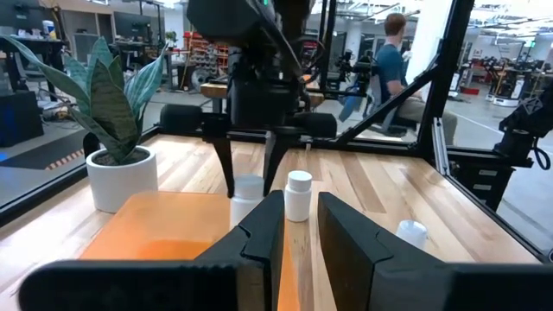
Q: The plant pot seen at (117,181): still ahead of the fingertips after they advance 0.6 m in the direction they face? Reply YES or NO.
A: NO
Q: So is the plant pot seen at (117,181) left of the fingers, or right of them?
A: Left, no doubt.
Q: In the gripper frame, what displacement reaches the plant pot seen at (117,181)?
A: It's 0.240 m left, 0.112 m down and 0.263 m forward in the gripper's frame.
